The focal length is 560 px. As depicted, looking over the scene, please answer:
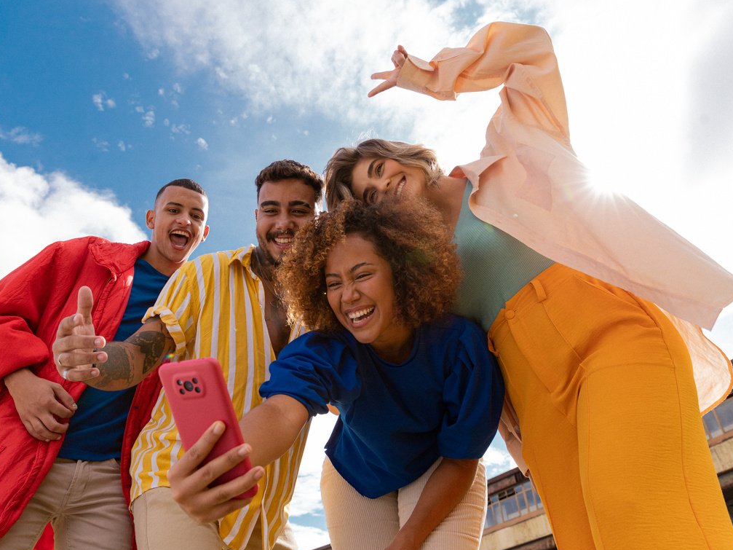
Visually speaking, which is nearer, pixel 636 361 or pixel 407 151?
pixel 636 361

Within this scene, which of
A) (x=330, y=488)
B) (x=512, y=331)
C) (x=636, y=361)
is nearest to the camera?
(x=636, y=361)

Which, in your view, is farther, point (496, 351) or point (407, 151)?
point (407, 151)

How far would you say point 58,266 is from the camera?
124 inches

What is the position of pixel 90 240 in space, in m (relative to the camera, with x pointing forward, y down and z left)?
(3.39, -0.21, 1.67)

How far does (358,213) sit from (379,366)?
71 centimetres

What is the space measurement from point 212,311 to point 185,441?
4.64 ft

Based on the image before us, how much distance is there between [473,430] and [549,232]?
891 millimetres

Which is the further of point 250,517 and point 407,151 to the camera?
point 407,151

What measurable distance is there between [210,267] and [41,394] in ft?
3.27

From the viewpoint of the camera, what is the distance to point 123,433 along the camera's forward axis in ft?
9.41

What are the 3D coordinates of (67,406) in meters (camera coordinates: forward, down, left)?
(2.63, 0.62, 1.41)

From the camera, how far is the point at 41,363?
9.11ft

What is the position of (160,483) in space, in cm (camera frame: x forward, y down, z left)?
(235, 88, 87)

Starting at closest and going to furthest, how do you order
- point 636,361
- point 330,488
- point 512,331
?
point 636,361 < point 512,331 < point 330,488

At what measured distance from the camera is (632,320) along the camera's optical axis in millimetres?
1985

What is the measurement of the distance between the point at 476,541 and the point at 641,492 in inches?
45.4

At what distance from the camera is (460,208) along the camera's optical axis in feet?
9.23

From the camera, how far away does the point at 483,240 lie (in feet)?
8.05

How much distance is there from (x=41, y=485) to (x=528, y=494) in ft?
69.8

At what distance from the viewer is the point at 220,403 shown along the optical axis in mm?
1438

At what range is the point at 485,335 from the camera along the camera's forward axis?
2.41 m

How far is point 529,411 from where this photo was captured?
2.15 metres
